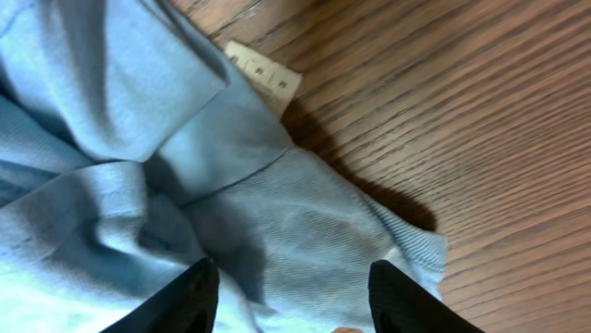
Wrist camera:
fingertips → the blue garment at <159, 175> (centimeters)	6.1
